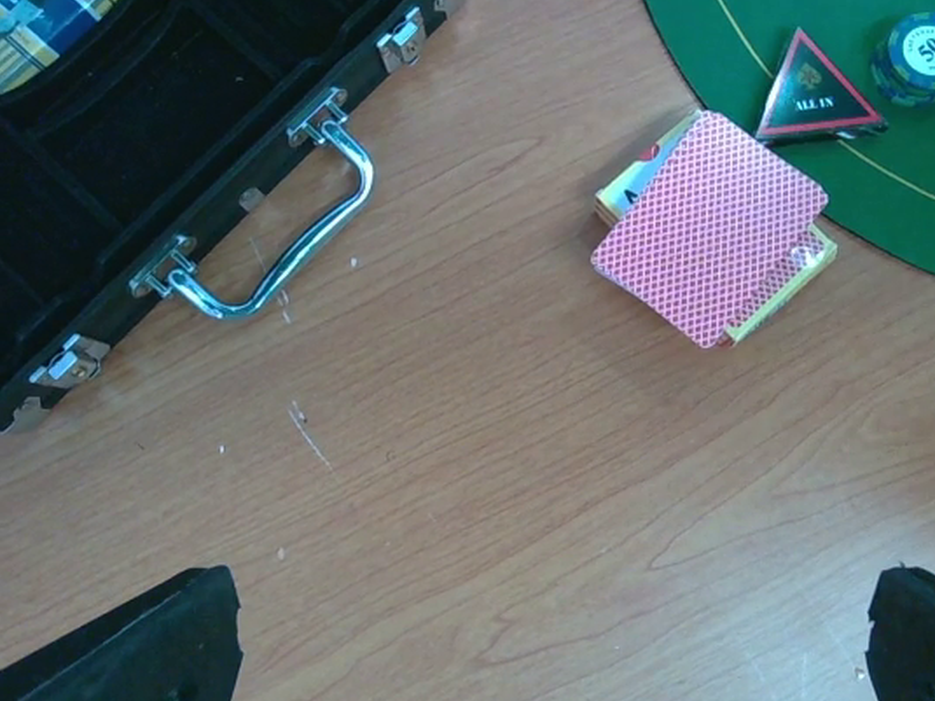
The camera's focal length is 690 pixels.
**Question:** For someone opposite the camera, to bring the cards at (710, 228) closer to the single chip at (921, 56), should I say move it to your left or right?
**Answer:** Left

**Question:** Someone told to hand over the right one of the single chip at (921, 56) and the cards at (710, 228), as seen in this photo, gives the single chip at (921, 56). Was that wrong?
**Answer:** No

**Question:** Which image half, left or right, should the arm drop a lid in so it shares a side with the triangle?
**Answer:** Right

